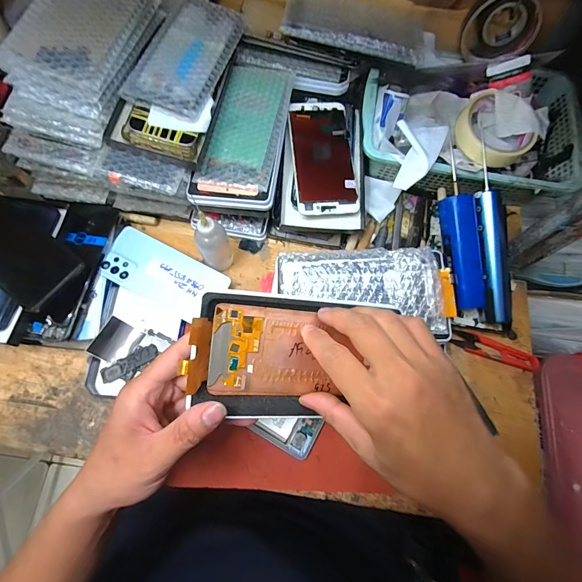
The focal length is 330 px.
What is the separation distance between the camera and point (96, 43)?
33.0cm

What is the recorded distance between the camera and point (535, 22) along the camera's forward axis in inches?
14.94

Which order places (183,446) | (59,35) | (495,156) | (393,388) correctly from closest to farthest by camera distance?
(393,388)
(183,446)
(59,35)
(495,156)

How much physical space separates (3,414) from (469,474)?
0.456 meters

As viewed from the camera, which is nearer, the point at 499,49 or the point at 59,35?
the point at 59,35

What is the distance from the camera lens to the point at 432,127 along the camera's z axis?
0.399 metres

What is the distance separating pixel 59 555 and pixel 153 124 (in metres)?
0.390

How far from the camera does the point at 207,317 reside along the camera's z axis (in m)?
0.257

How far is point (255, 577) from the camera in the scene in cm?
33.2

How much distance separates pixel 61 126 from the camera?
0.338m

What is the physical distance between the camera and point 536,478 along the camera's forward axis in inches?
13.93

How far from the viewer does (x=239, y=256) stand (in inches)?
17.18

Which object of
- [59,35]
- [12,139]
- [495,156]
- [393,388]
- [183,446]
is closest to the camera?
[393,388]

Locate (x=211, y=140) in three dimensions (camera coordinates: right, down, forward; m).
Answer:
(-0.092, -0.176, 0.388)

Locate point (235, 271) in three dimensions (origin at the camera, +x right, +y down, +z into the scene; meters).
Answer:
(-0.071, -0.025, 0.429)

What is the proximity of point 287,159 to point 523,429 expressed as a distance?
0.420m

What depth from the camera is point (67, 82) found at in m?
0.318

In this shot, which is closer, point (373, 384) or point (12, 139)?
point (373, 384)

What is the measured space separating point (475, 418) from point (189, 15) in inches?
19.45

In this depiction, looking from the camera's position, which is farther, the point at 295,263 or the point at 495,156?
the point at 495,156

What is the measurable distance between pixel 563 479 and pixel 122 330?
1.775 feet

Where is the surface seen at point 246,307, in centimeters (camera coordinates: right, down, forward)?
(-3.6, 1.3, 27.3)

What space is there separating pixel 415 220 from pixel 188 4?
1.241 feet
